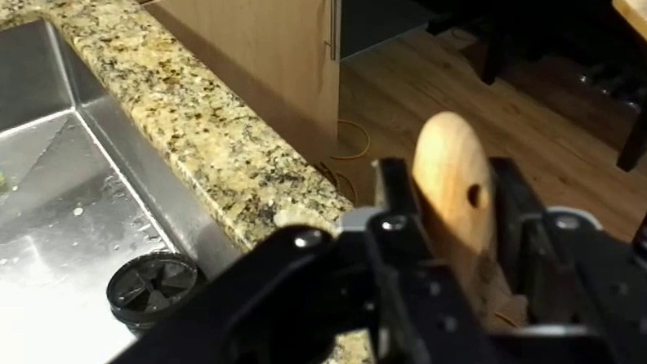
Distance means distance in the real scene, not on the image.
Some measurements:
est. distance point 325,124 to point 88,212: 92.8 cm.
point 215,147 range from camera: 52.4 cm.
point 88,212 depth estimate: 68.1 cm.
depth at point 378,21: 230.9 cm.
